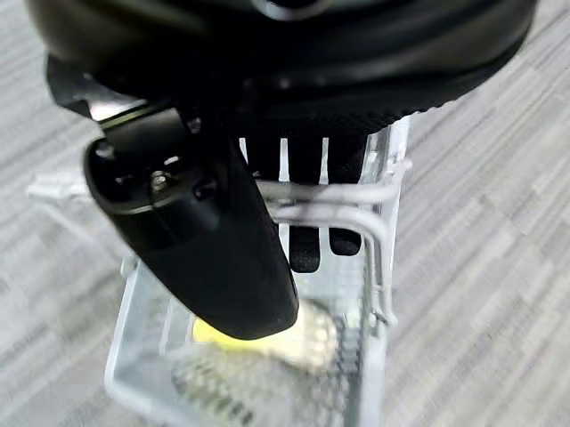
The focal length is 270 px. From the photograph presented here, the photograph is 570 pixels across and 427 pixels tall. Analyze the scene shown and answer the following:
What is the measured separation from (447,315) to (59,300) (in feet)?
2.765

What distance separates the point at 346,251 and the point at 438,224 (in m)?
0.645

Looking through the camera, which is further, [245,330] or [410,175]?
[410,175]

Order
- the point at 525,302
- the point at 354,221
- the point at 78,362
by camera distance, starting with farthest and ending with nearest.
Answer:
the point at 525,302, the point at 78,362, the point at 354,221

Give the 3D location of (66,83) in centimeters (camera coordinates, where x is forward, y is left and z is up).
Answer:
(5.1, 4.1, 2.6)

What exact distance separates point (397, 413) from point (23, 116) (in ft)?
3.585

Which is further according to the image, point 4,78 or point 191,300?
point 4,78

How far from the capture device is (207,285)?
68mm

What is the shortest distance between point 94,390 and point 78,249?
0.287 m

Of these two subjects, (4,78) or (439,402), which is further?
(4,78)

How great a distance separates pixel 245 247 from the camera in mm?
67

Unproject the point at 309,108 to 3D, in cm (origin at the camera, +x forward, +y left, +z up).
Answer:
(5.6, -0.5, 2.4)

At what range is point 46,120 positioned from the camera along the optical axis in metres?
0.658

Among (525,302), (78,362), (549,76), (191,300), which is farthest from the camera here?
(549,76)

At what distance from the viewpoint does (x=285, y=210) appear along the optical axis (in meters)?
0.111

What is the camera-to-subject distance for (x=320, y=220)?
113mm

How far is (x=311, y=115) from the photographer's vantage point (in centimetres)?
5.9

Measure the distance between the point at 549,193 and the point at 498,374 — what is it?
0.505m

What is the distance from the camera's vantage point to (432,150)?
0.732 m

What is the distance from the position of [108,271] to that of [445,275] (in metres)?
0.765

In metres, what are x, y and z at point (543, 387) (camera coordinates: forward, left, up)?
(0.597, -0.584, -0.373)

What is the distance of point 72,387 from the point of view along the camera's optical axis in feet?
1.708

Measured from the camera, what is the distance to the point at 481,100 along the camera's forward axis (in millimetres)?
799
